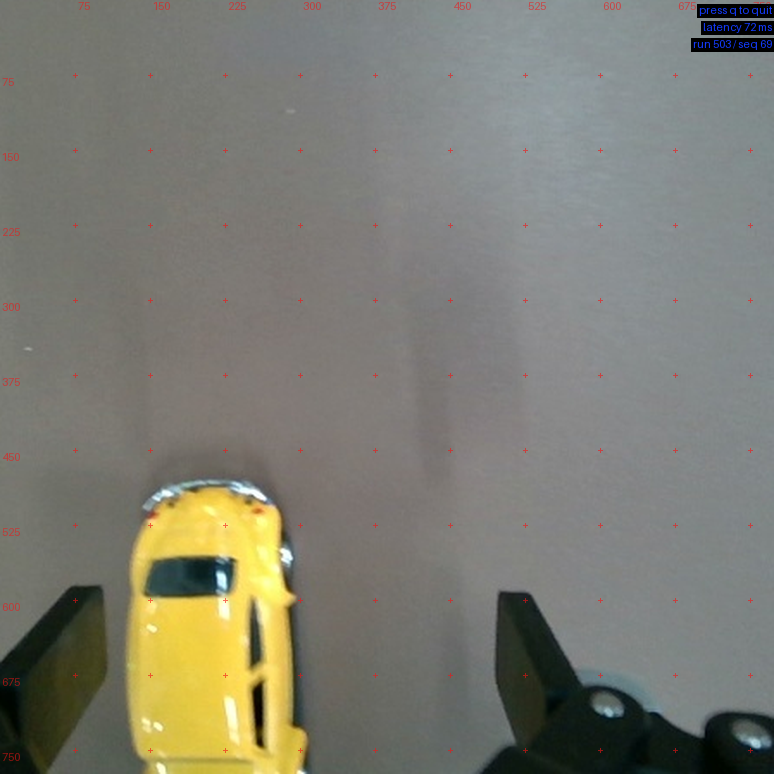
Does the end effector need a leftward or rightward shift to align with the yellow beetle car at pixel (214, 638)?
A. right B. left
B.
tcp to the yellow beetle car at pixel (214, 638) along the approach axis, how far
9mm
